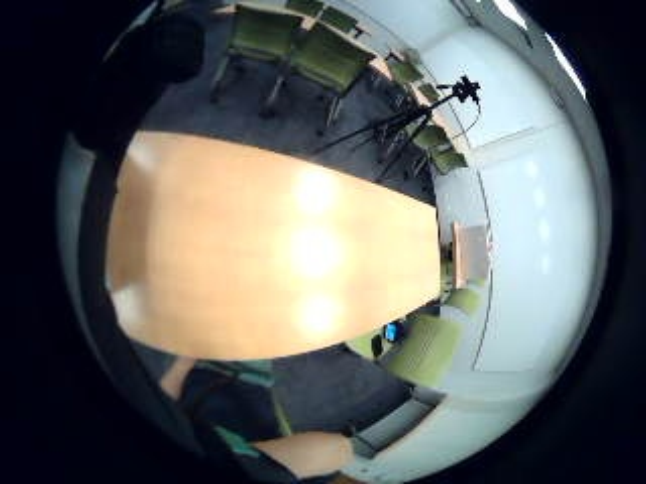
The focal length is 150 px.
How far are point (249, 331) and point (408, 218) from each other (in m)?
0.588

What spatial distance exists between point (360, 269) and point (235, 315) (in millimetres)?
302

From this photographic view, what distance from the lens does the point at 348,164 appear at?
139.7 centimetres

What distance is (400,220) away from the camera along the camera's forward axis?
19.57 inches

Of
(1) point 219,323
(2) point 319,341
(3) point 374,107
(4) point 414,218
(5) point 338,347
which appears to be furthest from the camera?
(3) point 374,107

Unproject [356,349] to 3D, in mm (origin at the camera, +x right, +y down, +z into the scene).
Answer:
(155, 643, 695)

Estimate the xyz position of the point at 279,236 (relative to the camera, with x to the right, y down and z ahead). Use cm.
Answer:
(-9.5, 0.8, 29.0)

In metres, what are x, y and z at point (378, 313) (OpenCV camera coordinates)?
(0.149, 0.238, 0.403)

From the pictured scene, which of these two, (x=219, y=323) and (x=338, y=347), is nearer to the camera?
(x=219, y=323)

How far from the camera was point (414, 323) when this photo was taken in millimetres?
838

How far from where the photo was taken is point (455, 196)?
6.968 feet

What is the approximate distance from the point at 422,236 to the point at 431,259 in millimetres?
123

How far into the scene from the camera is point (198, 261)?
0.210 metres

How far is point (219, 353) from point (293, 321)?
17.0 centimetres

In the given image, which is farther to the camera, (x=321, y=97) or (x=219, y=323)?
(x=321, y=97)

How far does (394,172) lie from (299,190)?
187.3cm

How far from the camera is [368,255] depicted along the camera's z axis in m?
0.401

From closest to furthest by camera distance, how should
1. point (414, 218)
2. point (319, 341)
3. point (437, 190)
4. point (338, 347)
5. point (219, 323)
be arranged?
point (219, 323) < point (319, 341) < point (414, 218) < point (338, 347) < point (437, 190)

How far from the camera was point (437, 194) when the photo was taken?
2.457m

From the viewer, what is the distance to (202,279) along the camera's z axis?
0.687 feet

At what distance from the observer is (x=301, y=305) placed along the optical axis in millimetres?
297

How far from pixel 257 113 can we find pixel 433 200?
282.3 cm

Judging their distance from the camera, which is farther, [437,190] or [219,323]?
[437,190]
